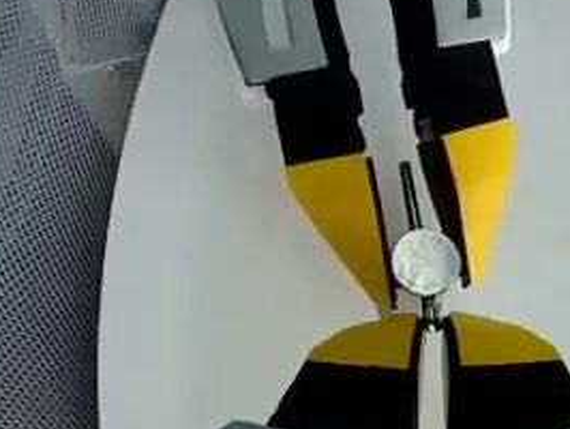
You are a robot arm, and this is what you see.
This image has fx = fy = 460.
How far does the camera sit from the cotter pin at (x=431, y=309)?
About 11.9 centimeters
Tell me the distance between the camera and the spot at pixel (x=478, y=144).
About 10.9 centimeters
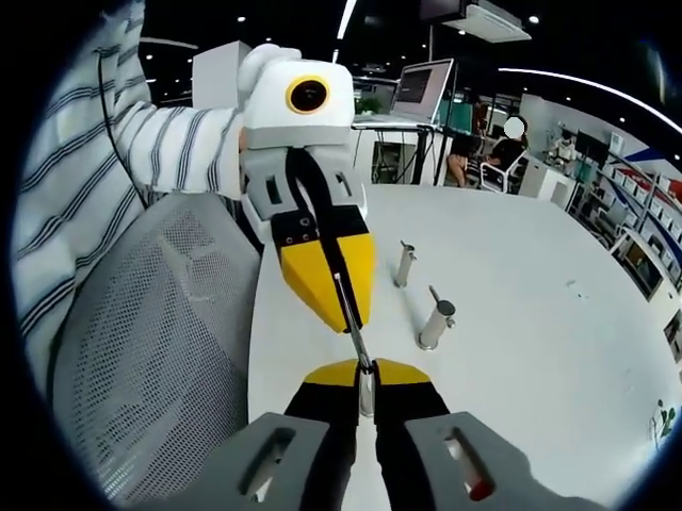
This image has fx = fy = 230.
How far does the camera sit from the cotter pin at (x=352, y=320)?
About 10.3 centimeters
Tell me the distance between the camera and the person at (x=501, y=149).
About 178.3 centimeters
